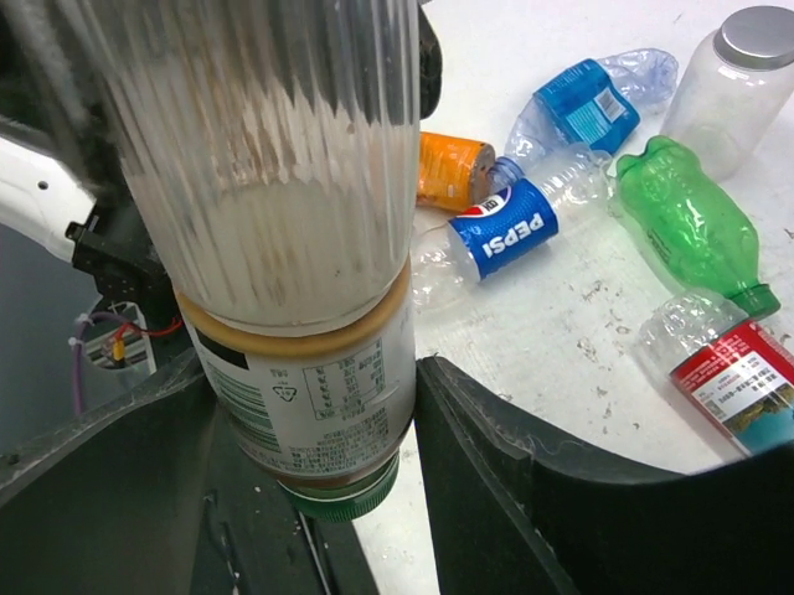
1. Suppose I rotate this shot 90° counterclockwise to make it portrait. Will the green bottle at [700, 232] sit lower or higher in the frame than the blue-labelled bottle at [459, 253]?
higher
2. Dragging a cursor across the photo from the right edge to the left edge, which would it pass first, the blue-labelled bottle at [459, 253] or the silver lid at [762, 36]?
the silver lid
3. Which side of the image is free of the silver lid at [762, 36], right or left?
left
